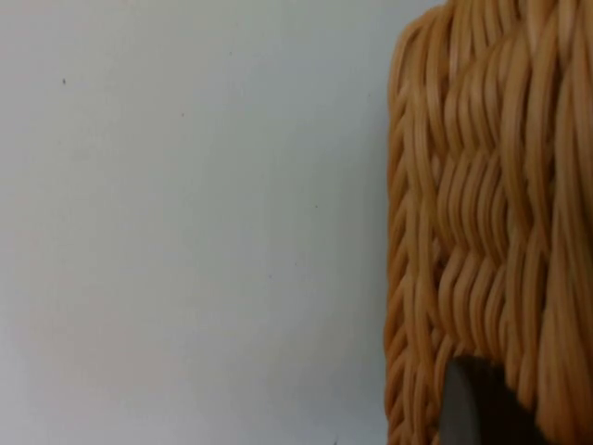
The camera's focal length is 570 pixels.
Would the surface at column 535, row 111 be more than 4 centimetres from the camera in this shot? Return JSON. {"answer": true}
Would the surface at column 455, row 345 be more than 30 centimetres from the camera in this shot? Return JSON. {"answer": false}
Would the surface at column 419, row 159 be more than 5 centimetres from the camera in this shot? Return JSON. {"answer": true}
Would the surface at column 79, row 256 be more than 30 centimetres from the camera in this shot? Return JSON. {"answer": false}
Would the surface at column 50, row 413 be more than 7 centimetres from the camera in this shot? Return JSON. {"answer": true}
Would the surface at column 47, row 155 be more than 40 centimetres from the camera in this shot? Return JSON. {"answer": false}
